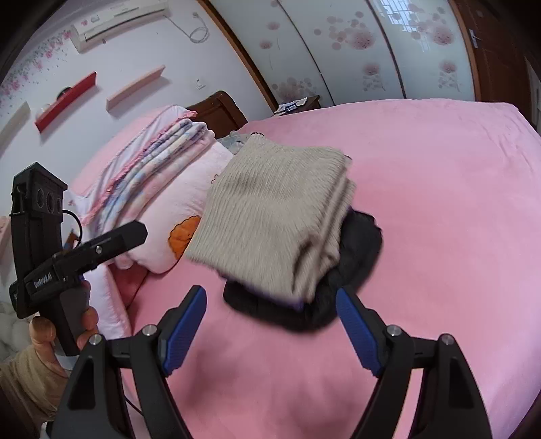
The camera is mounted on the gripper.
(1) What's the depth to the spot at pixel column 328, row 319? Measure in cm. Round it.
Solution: roughly 34 cm
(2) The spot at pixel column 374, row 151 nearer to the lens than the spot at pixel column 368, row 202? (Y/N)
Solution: N
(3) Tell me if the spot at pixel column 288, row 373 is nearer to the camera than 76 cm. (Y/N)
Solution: Y
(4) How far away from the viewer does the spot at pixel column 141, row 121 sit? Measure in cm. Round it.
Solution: roughly 62 cm
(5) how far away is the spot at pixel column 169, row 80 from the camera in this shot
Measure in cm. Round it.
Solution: roughly 111 cm
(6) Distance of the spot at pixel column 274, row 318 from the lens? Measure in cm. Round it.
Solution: roughly 36 cm
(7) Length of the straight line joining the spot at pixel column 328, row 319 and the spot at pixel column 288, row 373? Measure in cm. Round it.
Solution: roughly 13 cm
